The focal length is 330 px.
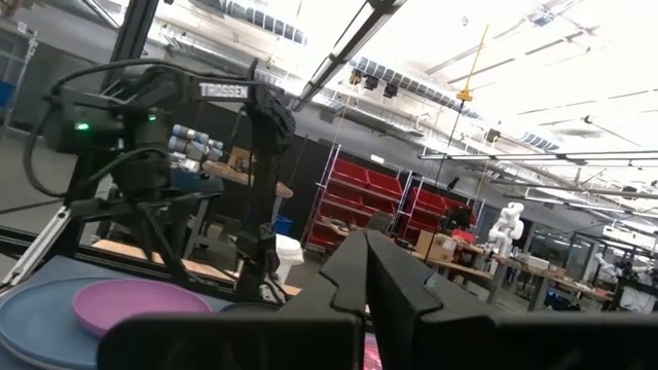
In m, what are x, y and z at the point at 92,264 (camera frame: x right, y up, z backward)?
(-0.449, -0.147, -0.615)

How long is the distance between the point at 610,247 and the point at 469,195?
5.610 ft

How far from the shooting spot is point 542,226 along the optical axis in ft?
15.599

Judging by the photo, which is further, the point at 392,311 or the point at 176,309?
the point at 176,309

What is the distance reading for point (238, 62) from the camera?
4.279 meters

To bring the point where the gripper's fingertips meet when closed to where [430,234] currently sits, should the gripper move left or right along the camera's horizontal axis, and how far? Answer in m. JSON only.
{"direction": "right", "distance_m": 0.909}

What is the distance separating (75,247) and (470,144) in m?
4.782

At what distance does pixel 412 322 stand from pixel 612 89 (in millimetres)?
4283

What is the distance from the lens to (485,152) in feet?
15.450

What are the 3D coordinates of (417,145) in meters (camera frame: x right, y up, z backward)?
(1.255, 0.595, -4.806)

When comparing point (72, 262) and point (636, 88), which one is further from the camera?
point (636, 88)

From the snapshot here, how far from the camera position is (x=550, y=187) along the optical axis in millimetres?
4722

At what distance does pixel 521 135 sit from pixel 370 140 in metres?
1.990

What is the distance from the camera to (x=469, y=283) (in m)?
3.847

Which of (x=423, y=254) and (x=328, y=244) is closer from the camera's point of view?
(x=423, y=254)

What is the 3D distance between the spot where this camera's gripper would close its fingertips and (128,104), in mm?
428

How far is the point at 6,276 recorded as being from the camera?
1.663 ft

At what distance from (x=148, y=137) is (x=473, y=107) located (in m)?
4.479

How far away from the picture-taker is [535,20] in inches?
106.37

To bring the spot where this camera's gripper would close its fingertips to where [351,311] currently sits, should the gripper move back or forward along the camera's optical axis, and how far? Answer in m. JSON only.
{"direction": "back", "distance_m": 0.052}

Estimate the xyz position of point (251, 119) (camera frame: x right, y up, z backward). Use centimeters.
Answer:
(-15.7, 13.0, -64.7)

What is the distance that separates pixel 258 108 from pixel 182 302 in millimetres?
373

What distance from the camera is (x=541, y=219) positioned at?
4.760 m

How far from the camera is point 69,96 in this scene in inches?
14.90

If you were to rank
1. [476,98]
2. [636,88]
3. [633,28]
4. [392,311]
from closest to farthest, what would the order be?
[392,311] < [633,28] < [636,88] < [476,98]

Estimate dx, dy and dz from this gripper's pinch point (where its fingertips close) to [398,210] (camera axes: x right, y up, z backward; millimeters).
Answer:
(826, -278, -4032)

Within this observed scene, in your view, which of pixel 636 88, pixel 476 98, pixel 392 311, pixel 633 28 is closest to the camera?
pixel 392 311
